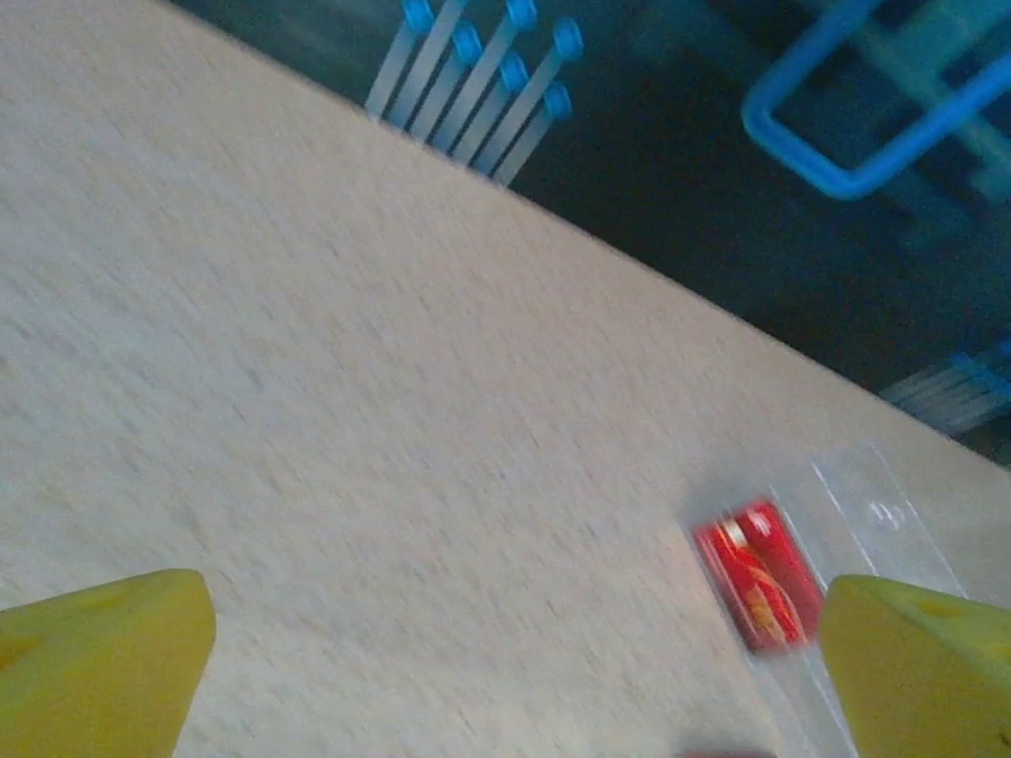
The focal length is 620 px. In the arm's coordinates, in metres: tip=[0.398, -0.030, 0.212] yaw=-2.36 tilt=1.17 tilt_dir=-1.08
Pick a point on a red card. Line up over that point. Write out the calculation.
Red card: pixel (762, 574)
Where the gripper would land: (225, 719)
Error right in the image ~ 0.294 m
Error up in the image ~ 0.096 m
Image right, in the arm's axes = (cos(yaw), sin(yaw)) = (cos(-2.36), sin(-2.36)) = (-0.710, -0.704)
Image up, in the arm's axes = (-sin(yaw), cos(yaw)) = (0.704, -0.710)
Move = error right * image right + error up * image up = 0.294 * (-0.710, -0.704) + 0.096 * (0.704, -0.710) = (-0.141, -0.275) m
Goal = tip + move = (0.398, -0.030) + (-0.141, -0.275) = (0.257, -0.305) m
Length of the move = sqrt((-0.141)**2 + (-0.275)**2) = 0.309 m
Lined up before the move (within 0.02 m)? 0.309 >= 0.02, so no
